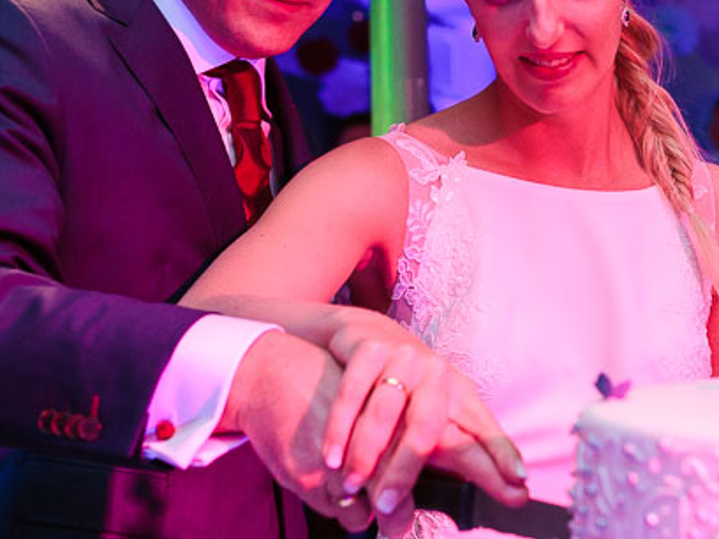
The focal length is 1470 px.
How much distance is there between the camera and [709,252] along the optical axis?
5.28ft

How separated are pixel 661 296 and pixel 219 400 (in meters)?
0.72

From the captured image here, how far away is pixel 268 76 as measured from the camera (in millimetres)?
1747

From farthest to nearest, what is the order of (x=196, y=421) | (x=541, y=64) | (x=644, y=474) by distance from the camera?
(x=541, y=64)
(x=196, y=421)
(x=644, y=474)

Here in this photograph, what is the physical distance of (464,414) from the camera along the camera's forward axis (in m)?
0.96

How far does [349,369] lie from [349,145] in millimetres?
688

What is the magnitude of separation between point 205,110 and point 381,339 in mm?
624

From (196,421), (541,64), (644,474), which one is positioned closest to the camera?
(644,474)

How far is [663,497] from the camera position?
802 mm

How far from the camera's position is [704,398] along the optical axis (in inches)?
35.3

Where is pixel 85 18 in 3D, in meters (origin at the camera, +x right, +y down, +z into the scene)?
(-0.28, -0.25, 1.52)

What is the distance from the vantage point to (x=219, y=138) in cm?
156

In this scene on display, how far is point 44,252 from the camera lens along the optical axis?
1265 mm

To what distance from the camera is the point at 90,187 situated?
1.45 meters

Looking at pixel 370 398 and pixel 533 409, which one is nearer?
pixel 370 398

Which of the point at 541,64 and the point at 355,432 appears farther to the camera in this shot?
the point at 541,64

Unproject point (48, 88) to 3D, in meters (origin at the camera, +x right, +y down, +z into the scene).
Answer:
(-0.29, -0.17, 1.42)

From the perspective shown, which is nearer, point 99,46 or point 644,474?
point 644,474

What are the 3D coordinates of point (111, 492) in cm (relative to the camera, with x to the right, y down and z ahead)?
(-24, 22, 147)

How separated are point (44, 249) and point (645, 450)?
24.5 inches

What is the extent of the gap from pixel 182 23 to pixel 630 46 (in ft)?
1.67

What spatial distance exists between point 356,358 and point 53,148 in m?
0.62

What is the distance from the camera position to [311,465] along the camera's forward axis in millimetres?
949
